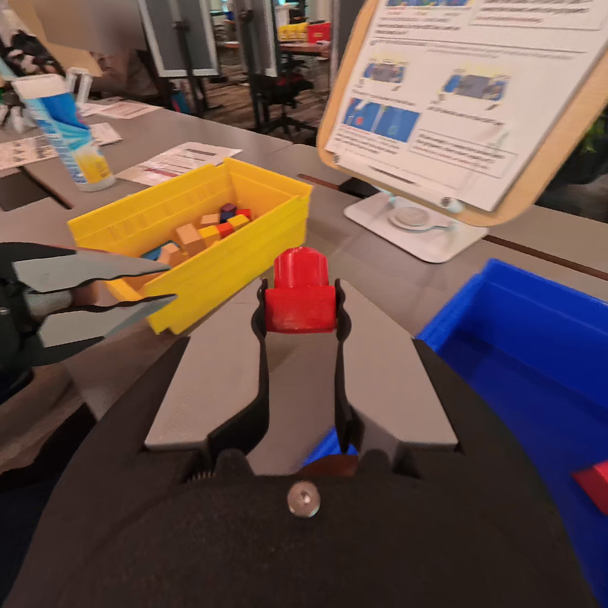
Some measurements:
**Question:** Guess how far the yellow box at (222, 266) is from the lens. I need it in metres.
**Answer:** 0.369

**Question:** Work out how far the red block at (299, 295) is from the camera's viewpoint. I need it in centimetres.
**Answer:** 12.1

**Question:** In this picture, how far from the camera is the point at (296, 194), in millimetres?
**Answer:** 449

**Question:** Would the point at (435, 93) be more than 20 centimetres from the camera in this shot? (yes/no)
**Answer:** Yes

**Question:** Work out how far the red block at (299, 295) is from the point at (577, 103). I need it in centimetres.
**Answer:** 36.8

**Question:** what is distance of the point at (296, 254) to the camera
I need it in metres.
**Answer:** 0.127

